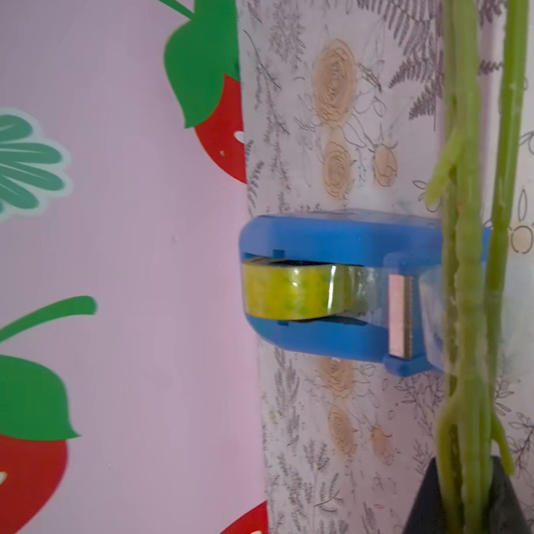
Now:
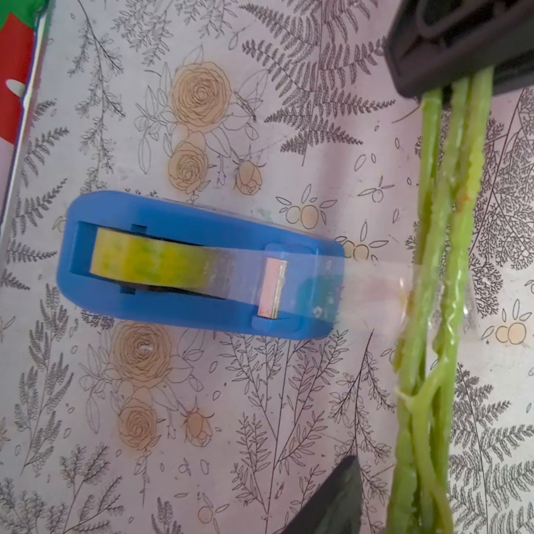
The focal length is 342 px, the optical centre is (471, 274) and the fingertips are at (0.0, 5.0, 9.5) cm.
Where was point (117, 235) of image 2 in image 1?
[259, 269]
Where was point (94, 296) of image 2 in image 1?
[266, 328]
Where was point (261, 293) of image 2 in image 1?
[389, 323]
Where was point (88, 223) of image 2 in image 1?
[249, 254]
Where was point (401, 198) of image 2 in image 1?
out of view
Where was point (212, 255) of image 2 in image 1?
[346, 274]
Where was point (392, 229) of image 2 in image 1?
out of view
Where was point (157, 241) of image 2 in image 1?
[294, 267]
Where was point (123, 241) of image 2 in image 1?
[265, 276]
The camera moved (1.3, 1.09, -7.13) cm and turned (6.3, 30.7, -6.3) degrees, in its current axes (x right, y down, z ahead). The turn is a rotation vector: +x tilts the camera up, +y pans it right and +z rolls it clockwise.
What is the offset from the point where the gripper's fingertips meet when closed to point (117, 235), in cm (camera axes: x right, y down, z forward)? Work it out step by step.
Same point in image 1: (259, 269)
Lens distortion: small
With the camera's turn undone = (259, 269) rotated by (-6.3, -30.7, 6.3) degrees = (-184, 261)
Shift in x = -184 - 117 = -301 px
Pixels from centre = -184 - 471 = -655 px
Depth = (focal length * move right - pixels from centre * move ahead) / shift = (342 * 1.3 - (-655) * (-7.13)) / (-301) = (444.6 - 4670.15) / (-301) = -4225.55 / (-301) = 14.0 cm
Right of the camera = (x - centre x) * depth / focal length = (117 - 471) * 14.0 / 342 = -14.5 cm
Down from the camera = (y - centre y) * depth / focal length = (235 - 274) * 14.0 / 342 = -1.6 cm
From the fingertips = (right, down, depth) - fingertips = (-14.5, -1.6, 14.0) - (0.0, 5.0, 9.5) = (-14.5, -6.6, 4.5) cm
Between the fingers? no
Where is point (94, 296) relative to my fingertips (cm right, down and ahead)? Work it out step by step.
Same point in image 1: (266, 328)
Lens distortion: small
With the camera's turn undone = (266, 328) rotated by (-6.3, -30.7, 6.3) degrees = (-196, 372)
Shift in x = -196 - 94 = -290 px
Pixels from centre = -196 - 471 = -667 px
Depth = (focal length * move right - pixels from centre * move ahead) / shift = (342 * 1.3 - (-667) * (-7.13)) / (-290) = (444.6 - 4755.71) / (-290) = -4311.11 / (-290) = 14.9 cm
Right of the camera = (x - centre x) * depth / focal length = (94 - 471) * 14.9 / 342 = -16.4 cm
Down from the camera = (y - centre y) * depth / focal length = (296 - 274) * 14.9 / 342 = 1.0 cm
From the fingertips = (right, down, depth) - fingertips = (-16.4, 1.0, 14.9) - (0.0, 5.0, 9.5) = (-16.4, -4.0, 5.4) cm
Between the fingers? no
